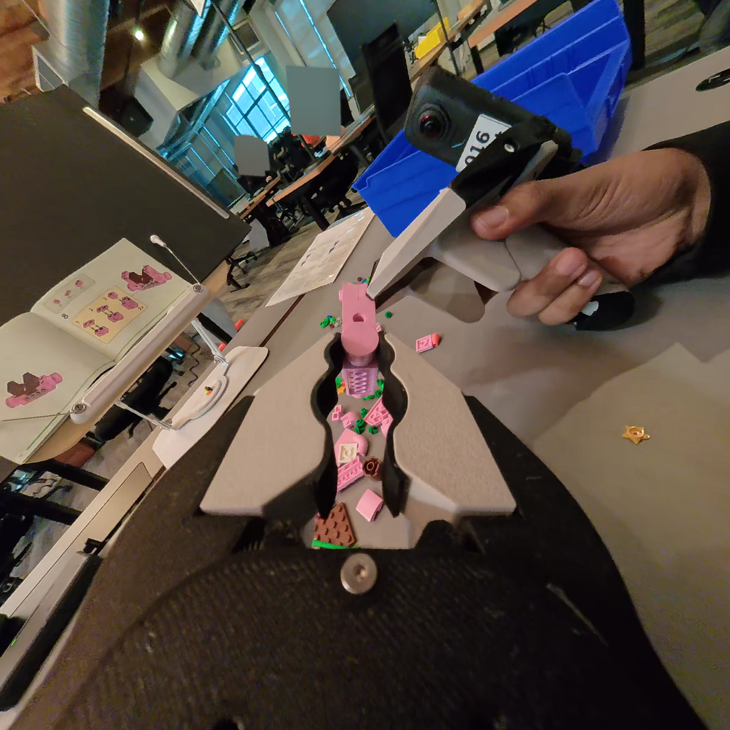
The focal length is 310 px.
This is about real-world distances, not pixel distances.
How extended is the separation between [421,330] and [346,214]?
9.653 feet

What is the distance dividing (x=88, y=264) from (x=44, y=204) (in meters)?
0.086

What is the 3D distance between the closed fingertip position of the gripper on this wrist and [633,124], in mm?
425

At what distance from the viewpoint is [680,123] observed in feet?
0.965

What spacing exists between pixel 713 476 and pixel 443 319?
0.212 meters

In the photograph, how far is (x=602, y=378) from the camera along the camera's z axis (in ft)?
0.613

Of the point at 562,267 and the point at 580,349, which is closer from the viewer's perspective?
the point at 562,267

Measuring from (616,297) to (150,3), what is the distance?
279.06 inches

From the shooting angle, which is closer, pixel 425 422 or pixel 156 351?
pixel 425 422

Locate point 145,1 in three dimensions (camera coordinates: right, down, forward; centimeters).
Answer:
(-296.3, -490.8, 413.3)

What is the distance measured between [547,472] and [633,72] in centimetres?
269.3

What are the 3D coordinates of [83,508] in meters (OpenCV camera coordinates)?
(-2.217, 1.129, 2.415)

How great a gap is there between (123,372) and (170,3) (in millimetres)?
7219

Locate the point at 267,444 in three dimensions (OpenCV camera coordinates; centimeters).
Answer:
(-2.5, 2.0, 7.8)

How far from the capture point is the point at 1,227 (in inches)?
13.63

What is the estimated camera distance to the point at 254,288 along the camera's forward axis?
12.996 ft

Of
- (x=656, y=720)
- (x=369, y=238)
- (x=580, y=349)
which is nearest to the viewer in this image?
(x=656, y=720)

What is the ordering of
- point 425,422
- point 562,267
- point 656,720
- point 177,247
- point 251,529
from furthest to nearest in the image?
point 177,247
point 562,267
point 425,422
point 251,529
point 656,720

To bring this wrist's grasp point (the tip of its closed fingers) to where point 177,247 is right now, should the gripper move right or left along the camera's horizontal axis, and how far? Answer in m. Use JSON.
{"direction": "left", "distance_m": 0.261}

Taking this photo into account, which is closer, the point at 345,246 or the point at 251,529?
the point at 251,529

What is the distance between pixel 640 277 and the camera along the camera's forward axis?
0.598 ft

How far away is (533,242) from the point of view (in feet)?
0.584

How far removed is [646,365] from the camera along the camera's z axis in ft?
0.584

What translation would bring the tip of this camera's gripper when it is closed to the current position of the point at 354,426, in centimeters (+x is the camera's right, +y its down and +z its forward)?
(-0.9, 7.0, 12.8)

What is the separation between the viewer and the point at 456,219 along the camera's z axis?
0.511ft

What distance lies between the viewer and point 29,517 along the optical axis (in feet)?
5.265

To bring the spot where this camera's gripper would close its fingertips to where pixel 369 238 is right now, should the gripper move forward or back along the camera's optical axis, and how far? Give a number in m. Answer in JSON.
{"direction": "forward", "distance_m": 0.426}
